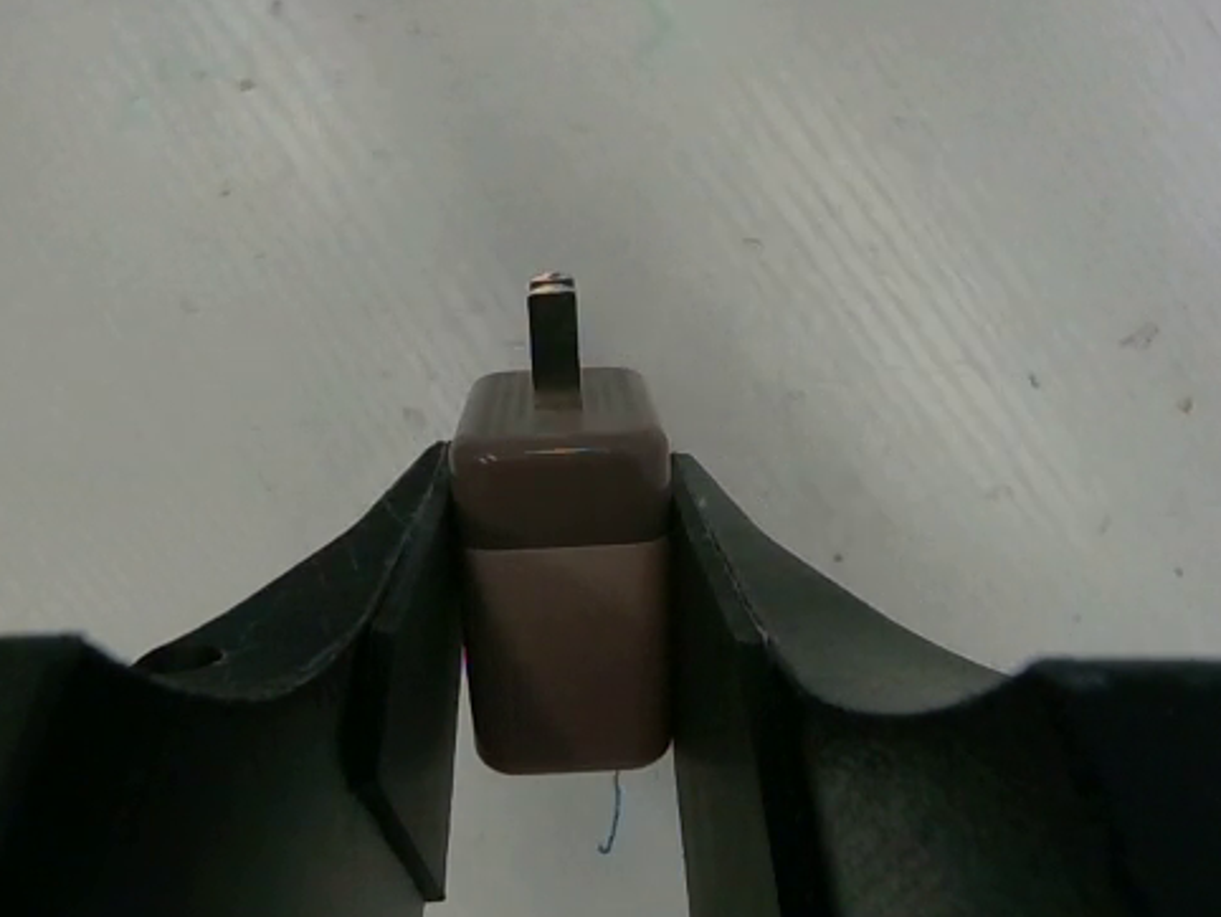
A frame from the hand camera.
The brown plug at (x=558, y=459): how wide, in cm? 2.4 cm.
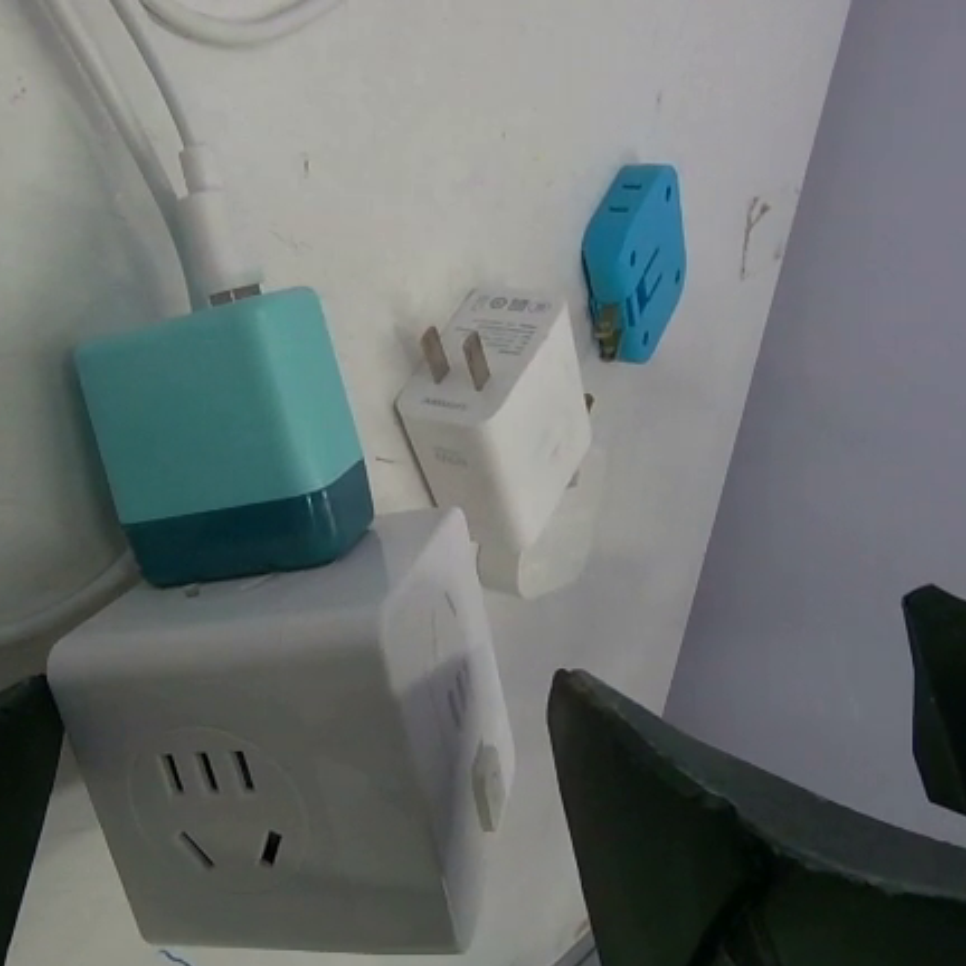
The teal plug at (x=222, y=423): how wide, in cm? 4.3 cm.
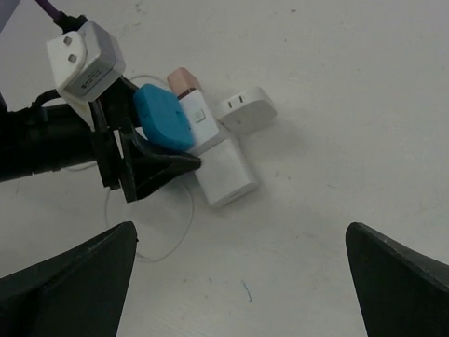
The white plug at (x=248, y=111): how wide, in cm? 5.9 cm.
